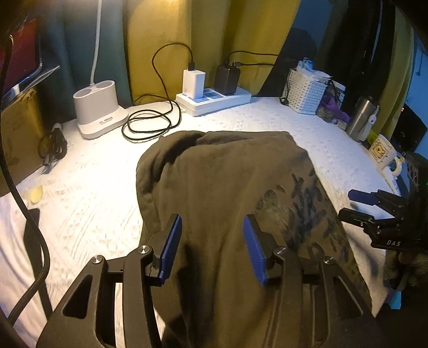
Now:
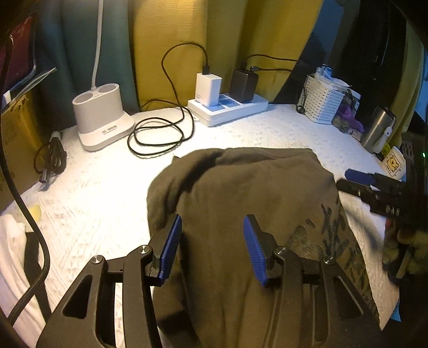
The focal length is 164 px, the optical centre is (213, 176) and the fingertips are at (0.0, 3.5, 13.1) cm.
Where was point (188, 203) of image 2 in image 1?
[169, 171]
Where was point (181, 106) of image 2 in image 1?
[170, 100]
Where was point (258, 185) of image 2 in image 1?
[234, 159]
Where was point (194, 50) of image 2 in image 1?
[180, 49]
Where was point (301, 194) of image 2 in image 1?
[272, 165]
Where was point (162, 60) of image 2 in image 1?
[152, 59]
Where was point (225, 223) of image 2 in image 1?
[203, 190]
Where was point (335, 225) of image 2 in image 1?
[308, 193]
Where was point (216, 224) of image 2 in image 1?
[196, 191]
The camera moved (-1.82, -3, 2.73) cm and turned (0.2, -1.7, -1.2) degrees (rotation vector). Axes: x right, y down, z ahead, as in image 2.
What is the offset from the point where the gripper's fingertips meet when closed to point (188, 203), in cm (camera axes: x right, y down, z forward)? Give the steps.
In image 1: (169, 171)
Lens distortion: small
Without the rotation = (169, 171) rotated by (-0.2, 1.7, 1.2) degrees = (174, 171)
Parallax in y = 171 - 203 = -32 px
Pixels from centre = 171 - 176 = -5 px
Depth = (focal length * move down - pixels from centre * move ahead) / parallax = (164 * (-3) - (-5) * 2.73) / (-32) = (-492 - (-13.65)) / (-32) = -478.35 / (-32) = 14.9 cm
Right of the camera = (x - centre x) * depth / focal length = (188 - 213) * 14.9 / 164 = -2.3 cm
Down from the camera = (y - centre y) * depth / focal length = (203 - 176) * 14.9 / 164 = 2.5 cm
Offset = (right, down, depth) - fingertips = (-2.3, 2.5, 14.9) - (0.0, 3.5, 13.1) = (-2.3, -1.0, 1.8) cm
Would closing now pinch that exact spot? no
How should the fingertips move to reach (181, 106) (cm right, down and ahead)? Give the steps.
In image 1: (170, 100)
Lens distortion: too large to triangulate
Depth: about 31.2 cm
Right of the camera: about -6.6 cm
Down from the camera: about -14.4 cm
Offset = (right, down, depth) - fingertips = (-6.6, -14.4, 31.2) - (0.0, 3.5, 13.1) = (-6.6, -17.9, 18.1) cm
Would closing now pinch that exact spot? no
